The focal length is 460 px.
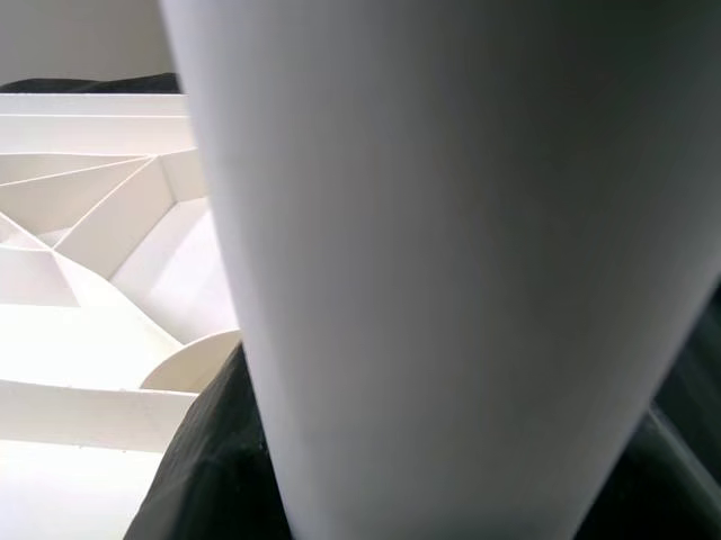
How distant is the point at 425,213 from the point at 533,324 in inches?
0.73

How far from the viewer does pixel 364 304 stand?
52mm

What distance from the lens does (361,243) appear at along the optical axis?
0.049m

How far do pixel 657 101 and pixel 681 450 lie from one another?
48mm

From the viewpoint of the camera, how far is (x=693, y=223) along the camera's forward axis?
1.86 inches

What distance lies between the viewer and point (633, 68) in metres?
0.040

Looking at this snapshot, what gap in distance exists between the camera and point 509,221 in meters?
0.047

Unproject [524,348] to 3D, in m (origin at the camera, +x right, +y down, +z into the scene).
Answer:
(0.019, 0.010, 0.053)

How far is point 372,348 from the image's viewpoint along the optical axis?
0.179 feet

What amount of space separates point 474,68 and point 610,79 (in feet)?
0.039

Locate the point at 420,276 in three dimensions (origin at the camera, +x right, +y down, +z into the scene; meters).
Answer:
(0.007, 0.001, 0.050)

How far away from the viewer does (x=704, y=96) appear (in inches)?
1.60

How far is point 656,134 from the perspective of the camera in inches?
1.66

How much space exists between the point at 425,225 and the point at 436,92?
13 millimetres

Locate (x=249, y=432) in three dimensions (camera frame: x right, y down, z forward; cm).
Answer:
(-1.5, 2.3, 6.2)

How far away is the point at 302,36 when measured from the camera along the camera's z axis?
42 millimetres

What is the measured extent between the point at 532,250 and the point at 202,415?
49 mm
